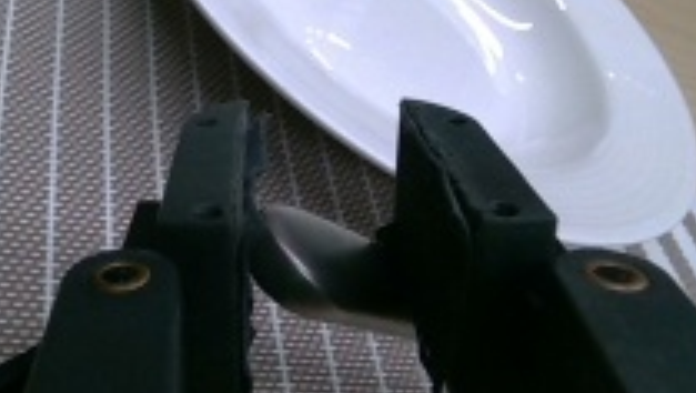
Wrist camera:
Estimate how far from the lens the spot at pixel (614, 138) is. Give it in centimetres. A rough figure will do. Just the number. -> 25
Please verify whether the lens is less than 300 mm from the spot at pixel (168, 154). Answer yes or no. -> Yes
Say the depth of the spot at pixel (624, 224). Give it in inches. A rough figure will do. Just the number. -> 8
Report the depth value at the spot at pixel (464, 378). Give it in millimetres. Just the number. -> 83
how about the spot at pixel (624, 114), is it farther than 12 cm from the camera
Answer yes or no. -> Yes
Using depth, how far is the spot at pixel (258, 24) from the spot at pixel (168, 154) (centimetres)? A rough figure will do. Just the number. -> 4
